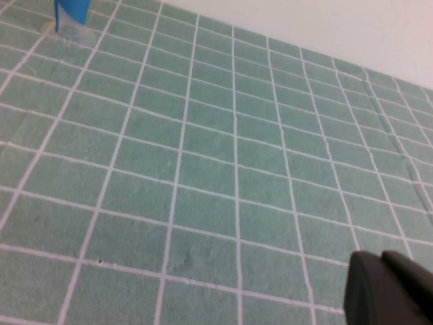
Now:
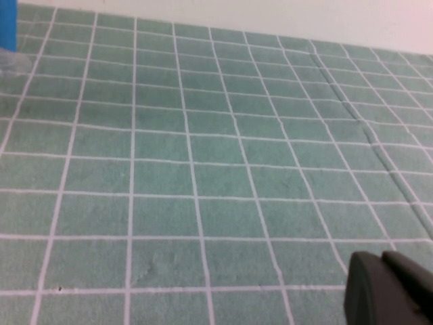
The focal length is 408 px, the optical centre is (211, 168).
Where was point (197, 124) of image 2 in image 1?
[245, 128]
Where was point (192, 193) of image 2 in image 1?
[233, 195]
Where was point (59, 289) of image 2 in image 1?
[99, 261]
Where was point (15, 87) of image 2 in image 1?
[78, 59]
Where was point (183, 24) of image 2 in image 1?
[242, 28]
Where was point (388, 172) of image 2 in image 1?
[426, 212]
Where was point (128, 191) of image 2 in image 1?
[173, 180]
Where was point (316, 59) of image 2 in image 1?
[367, 87]
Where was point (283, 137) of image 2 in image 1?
[327, 158]
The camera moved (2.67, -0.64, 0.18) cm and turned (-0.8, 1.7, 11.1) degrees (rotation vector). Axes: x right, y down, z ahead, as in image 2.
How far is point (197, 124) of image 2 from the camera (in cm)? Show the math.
Match in image 1: (245, 128)
Lens distortion: small
Corrected for the turn = (245, 128) rotated by (0.8, -1.7, -11.1) degrees = (224, 118)
Parallax in x = 224 - 197 = 27 px
Pixels from centre = 224 - 211 = 13 px
Depth = (focal length * move right - pixels from centre * move ahead) / parallax = (408 * 2.67 - 13 * 0.18) / 27 = (1089.36 - 2.34) / 27 = 1087.02 / 27 = 40.3 cm
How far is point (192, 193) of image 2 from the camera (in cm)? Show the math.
Match in image 1: (233, 195)
Lens distortion: small
Corrected for the turn = (233, 195) rotated by (0.8, -1.7, -11.1) degrees = (225, 186)
Parallax in x = 225 - 192 = 33 px
Pixels from centre = 225 - 211 = 14 px
Depth = (focal length * move right - pixels from centre * move ahead) / parallax = (408 * 2.67 - 14 * 0.18) / 33 = (1089.36 - 2.52) / 33 = 1086.84 / 33 = 32.9 cm
